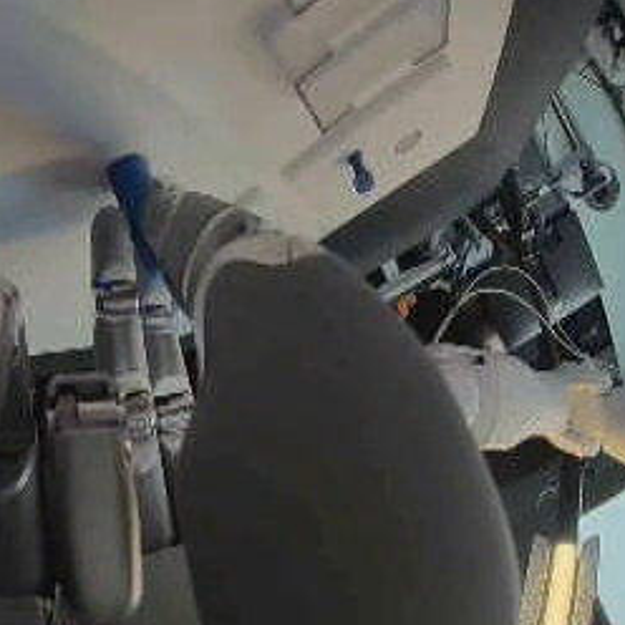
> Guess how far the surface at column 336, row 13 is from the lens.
It's 10.1 centimeters away.
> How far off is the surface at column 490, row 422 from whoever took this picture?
Looks like 42.6 centimeters.
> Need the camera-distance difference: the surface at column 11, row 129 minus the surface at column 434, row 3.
Around -3.8 centimeters, I think.
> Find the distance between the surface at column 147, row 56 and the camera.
Its depth is about 8.9 centimeters.
